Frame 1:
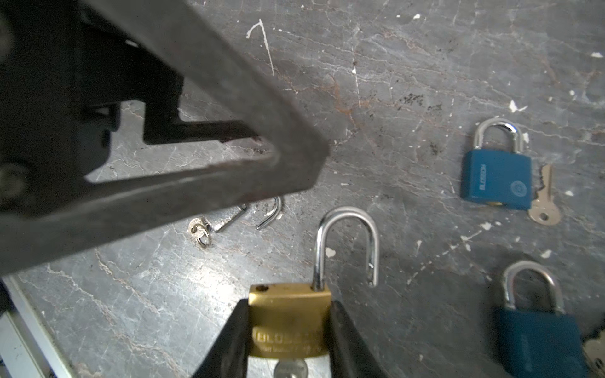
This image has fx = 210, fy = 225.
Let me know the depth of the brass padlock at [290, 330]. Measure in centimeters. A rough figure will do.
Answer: 9
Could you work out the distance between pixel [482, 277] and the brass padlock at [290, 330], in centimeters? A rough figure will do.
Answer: 15
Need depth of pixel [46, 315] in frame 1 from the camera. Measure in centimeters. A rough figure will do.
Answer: 19
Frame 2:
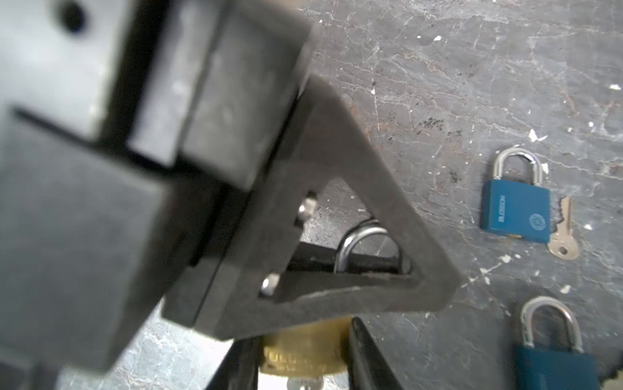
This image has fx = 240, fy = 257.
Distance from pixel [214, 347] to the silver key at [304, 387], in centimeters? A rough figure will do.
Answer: 11
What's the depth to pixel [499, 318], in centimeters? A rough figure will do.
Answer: 16
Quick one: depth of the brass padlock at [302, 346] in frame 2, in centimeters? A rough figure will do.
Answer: 9
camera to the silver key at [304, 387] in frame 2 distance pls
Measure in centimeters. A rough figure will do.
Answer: 9
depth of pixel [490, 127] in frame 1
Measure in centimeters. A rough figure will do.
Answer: 17
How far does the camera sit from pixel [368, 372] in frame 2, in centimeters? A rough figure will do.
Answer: 7
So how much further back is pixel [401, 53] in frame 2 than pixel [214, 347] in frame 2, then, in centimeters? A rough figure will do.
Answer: 5
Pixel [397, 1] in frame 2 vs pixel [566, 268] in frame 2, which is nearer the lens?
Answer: pixel [566, 268] in frame 2
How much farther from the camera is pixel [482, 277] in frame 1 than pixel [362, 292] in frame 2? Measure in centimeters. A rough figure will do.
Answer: 7
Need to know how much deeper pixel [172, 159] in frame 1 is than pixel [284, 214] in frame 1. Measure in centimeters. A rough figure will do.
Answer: 3
